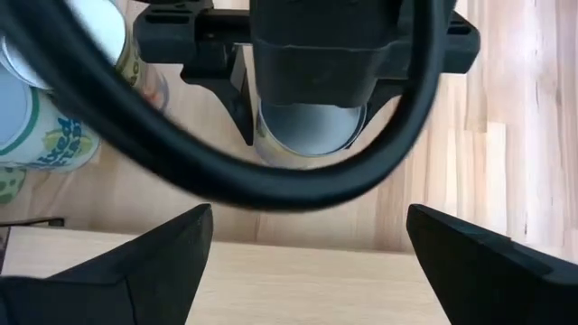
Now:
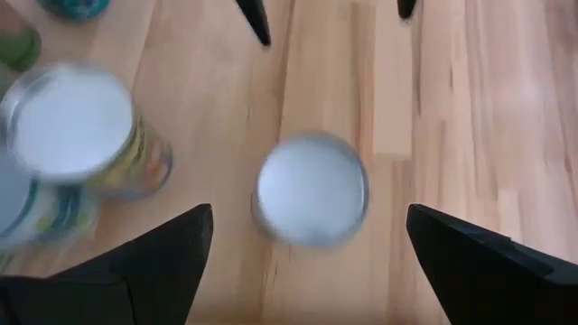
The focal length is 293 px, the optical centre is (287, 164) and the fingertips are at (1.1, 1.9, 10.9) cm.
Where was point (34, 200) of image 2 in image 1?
[38, 112]
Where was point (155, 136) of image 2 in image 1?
[149, 65]
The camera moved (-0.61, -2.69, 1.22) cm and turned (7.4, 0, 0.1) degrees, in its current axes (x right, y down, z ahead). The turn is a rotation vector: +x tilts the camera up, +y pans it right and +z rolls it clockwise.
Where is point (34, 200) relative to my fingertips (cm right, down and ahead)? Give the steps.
Same point in image 1: (38, 112)
Lens distortion: small
Without the rotation = (38, 112) rotated by (-7.4, 0, -0.1) degrees = (41, 151)
Parallax in y = 151 − 200 = -49 px
Pixels from centre = 151 − 164 = -13 px
Depth = (focal length × move down − pixels from centre × move ahead) / parallax = (293 × (-2.69) − (-13) × 1.22) / (-49) = (-788.17 − (-15.86)) / (-49) = -772.31 / (-49) = 15.8 cm
Right of the camera ≈ -13.8 cm
Down from the camera ≈ 2.0 cm
Offset = (right, down, depth) − fingertips = (-13.8, 2.0, 15.8) − (1.1, 1.9, 10.9) = (-14.9, 0.1, 4.9) cm
Is that point where the fingertips would close? no
